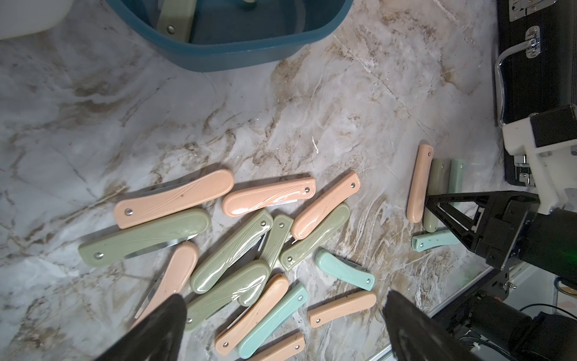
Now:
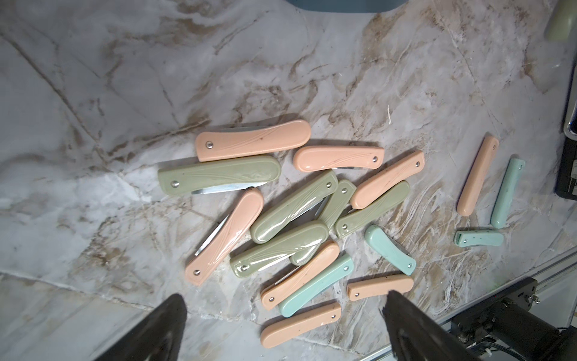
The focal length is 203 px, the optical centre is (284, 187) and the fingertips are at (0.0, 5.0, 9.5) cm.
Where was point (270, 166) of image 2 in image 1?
[197, 218]
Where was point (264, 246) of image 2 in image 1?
[206, 296]
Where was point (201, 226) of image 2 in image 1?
[138, 288]
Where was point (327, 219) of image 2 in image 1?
[268, 255]
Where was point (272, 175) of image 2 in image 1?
[201, 227]
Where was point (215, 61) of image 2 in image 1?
[123, 133]
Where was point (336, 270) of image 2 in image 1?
[289, 302]
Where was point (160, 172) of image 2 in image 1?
[81, 247]
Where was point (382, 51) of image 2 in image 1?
[295, 90]
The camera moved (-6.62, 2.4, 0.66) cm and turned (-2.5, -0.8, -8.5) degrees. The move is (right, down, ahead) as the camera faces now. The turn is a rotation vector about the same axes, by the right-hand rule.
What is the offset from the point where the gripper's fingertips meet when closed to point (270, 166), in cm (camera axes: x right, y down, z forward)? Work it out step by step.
Same point in image 1: (197, 218)
Lens distortion: small
With the camera's turn undone = (197, 218) rotated by (2.5, 0.8, 8.5) degrees = (198, 196)
Disparity in x = 198 - 270 = -72 px
Pixels from centre = 198 - 284 = -86 px
Depth = (focal length · move right - pixels from centre · move ahead) / disparity = (203 · (-6.62) - (-86) · 0.66) / (-72) = (-1343.86 - (-56.76)) / (-72) = -1287.1 / (-72) = 17.9 cm
Right of the camera ≈ -1.3 cm
Down from the camera ≈ -1.7 cm
From the fingertips = (right, down, depth) - fingertips = (-1.3, -1.7, 17.9) - (0.0, 5.0, 9.5) = (-1.3, -6.7, 8.4) cm
Between the fingers? no
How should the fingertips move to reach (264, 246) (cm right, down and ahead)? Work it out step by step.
Same point in image 1: (206, 296)
Lens distortion: small
With the camera's turn undone = (206, 296) rotated by (2.5, 0.8, 8.5) degrees = (197, 272)
Disparity in x = 197 - 264 = -67 px
Pixels from centre = 197 - 284 = -87 px
Depth = (focal length · move right - pixels from centre · move ahead) / disparity = (203 · (-6.62) - (-87) · 0.66) / (-67) = (-1343.86 - (-57.42)) / (-67) = -1286.44 / (-67) = 19.2 cm
Right of the camera ≈ -1.9 cm
Down from the camera ≈ 5.2 cm
From the fingertips = (right, down, depth) - fingertips = (-1.9, 5.2, 19.2) - (0.0, 5.0, 9.5) = (-1.9, 0.2, 9.7) cm
Between the fingers? no
